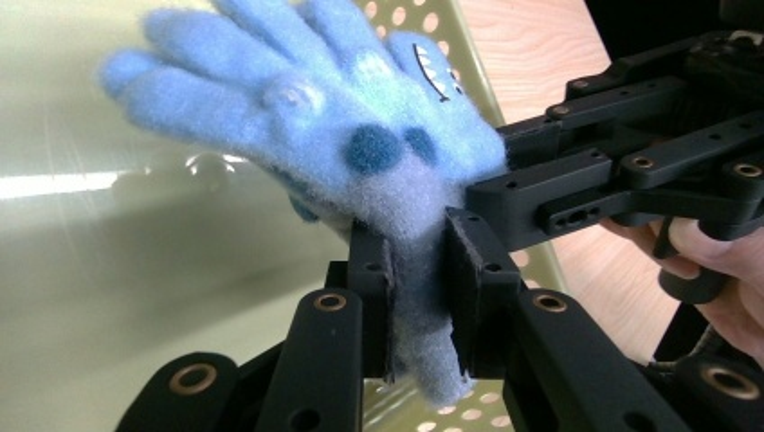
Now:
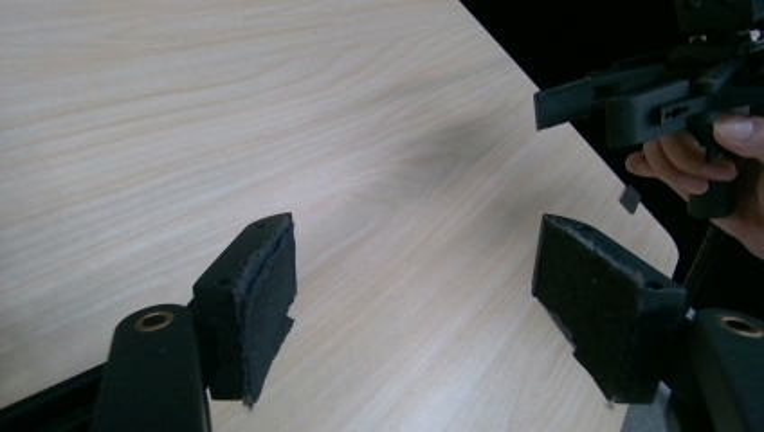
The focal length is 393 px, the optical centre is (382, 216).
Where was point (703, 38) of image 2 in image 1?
moved
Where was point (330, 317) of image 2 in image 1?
hidden
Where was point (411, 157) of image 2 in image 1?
hidden
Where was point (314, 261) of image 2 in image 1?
hidden
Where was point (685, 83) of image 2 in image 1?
moved
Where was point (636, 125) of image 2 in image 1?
moved
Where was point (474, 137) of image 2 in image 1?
hidden
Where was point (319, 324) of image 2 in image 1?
hidden
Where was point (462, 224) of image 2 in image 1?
hidden
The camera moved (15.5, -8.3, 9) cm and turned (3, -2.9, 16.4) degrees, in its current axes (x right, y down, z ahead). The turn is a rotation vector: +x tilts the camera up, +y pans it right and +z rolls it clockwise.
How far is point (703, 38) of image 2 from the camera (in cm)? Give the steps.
Match in image 1: it moved, so can't triangulate
Estimated depth: about 23.4 cm
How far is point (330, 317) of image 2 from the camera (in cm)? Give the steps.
Match in image 1: hidden, so can't triangulate
Estimated depth: about 22.3 cm
